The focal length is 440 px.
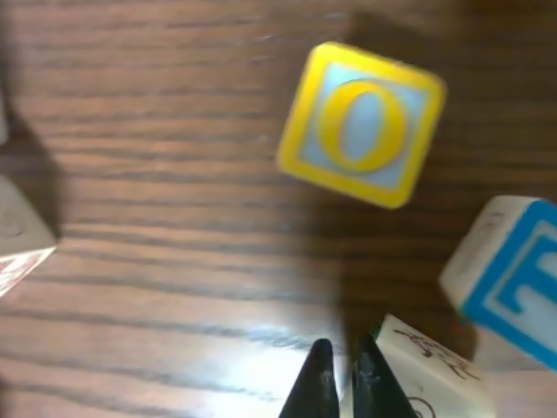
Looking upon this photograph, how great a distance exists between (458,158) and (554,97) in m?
0.03

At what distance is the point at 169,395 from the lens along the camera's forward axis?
0.14 m

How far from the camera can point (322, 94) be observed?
95 millimetres

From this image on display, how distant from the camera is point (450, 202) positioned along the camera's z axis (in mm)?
119

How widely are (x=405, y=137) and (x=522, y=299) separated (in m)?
0.04

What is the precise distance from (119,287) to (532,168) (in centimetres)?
12.7

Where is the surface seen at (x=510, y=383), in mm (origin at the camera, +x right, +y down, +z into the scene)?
(67, 51, 117)

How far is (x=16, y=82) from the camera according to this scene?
0.477 ft

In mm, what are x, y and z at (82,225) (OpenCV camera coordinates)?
(-60, 5, 143)

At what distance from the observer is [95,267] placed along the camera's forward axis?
14.2 centimetres

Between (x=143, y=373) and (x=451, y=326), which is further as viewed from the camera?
(x=143, y=373)

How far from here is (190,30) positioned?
13.3 centimetres

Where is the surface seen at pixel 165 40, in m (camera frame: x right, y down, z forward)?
(-0.033, -0.050, 0.135)

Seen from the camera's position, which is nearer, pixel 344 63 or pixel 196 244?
pixel 344 63

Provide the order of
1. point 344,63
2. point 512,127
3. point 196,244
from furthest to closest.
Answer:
point 196,244
point 512,127
point 344,63

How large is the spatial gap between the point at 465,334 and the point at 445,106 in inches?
2.58

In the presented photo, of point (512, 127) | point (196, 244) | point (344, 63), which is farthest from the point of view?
point (196, 244)

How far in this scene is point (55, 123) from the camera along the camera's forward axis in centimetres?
14.3

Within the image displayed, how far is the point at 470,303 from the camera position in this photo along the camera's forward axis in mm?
90

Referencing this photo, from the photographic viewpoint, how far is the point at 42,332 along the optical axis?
0.15 meters

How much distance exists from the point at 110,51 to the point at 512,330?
0.14m

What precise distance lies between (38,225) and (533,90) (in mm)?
151
